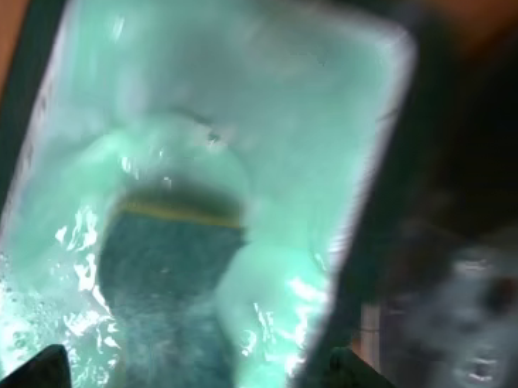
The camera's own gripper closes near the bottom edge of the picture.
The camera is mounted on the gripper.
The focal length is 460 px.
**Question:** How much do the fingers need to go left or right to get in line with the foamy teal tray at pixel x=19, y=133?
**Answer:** Left: 8.6 centimeters

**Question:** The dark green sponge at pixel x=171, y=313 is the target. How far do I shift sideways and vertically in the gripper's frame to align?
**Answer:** Left: 1.2 centimeters; down: 7.7 centimeters

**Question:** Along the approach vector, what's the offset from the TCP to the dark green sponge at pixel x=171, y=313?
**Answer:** 11.4 centimeters

